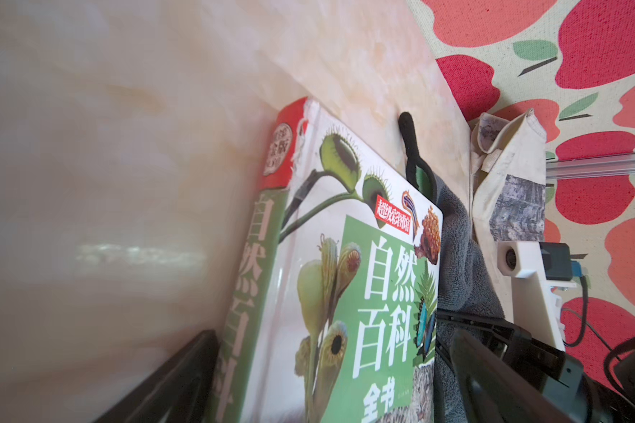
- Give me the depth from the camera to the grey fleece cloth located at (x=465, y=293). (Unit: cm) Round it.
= 21
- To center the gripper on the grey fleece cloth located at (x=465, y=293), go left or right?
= right
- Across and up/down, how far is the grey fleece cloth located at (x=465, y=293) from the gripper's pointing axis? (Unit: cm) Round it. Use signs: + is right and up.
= (11, -7)
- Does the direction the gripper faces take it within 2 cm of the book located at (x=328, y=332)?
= Yes.
